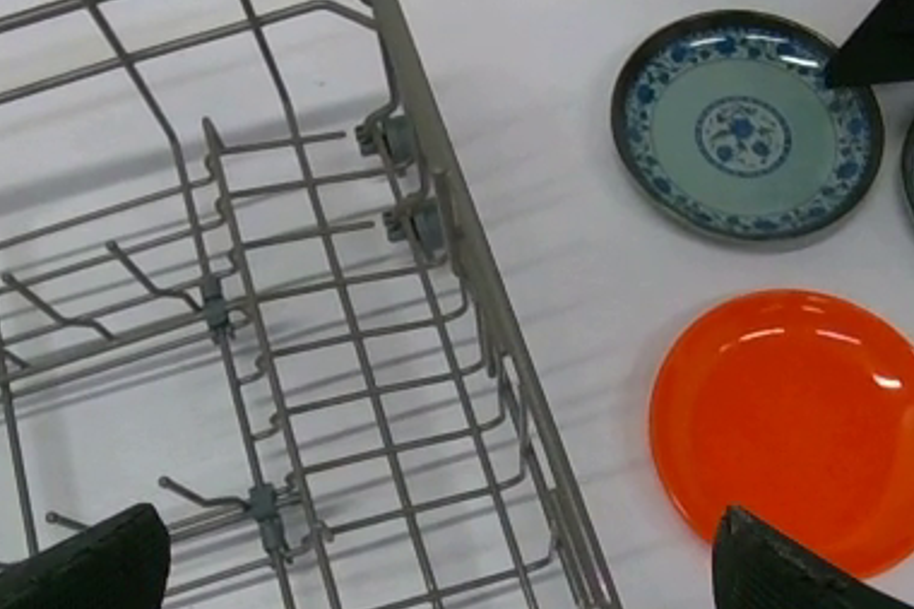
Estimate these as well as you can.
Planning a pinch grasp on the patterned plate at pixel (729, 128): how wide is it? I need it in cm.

15.0 cm.

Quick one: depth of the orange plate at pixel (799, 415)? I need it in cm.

47.4 cm.

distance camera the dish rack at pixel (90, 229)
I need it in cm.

51.3 cm.

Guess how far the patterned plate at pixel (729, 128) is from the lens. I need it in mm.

532 mm.

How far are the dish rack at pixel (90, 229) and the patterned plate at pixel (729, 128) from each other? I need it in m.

0.359 m.

